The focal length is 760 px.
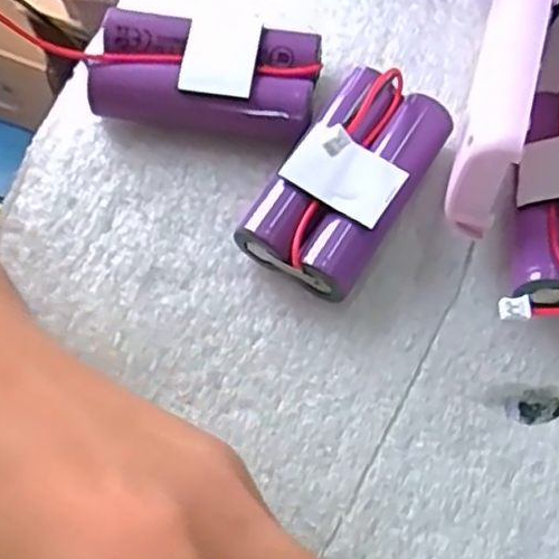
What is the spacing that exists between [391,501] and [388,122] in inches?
4.52

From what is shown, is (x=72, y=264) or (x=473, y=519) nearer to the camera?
(x=473, y=519)

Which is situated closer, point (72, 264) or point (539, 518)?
point (539, 518)

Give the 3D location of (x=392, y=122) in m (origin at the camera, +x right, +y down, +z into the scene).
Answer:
(0.035, -0.048, 0.235)

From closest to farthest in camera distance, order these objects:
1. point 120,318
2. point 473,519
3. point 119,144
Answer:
1. point 473,519
2. point 120,318
3. point 119,144

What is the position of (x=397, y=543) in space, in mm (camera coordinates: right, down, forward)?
(30, 68, 190)

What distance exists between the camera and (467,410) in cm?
20.6

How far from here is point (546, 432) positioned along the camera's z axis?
0.203 m

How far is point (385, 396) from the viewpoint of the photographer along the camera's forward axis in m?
0.206

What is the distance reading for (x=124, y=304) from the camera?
215 mm

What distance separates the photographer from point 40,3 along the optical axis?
2.806 feet

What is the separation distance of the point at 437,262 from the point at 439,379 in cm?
3.6

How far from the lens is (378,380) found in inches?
8.19

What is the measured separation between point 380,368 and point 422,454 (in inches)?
1.04

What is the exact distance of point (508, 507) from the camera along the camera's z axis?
194mm

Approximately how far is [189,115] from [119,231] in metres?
0.041

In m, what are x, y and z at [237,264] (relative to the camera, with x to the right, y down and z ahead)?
(-0.012, -0.004, 0.224)

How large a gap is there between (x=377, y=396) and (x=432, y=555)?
0.145 ft

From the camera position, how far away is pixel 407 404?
20.6 centimetres

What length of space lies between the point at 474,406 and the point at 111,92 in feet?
0.459

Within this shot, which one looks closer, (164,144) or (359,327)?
(359,327)

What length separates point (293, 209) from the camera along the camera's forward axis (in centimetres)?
21.3

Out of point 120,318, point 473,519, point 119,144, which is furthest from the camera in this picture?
point 119,144
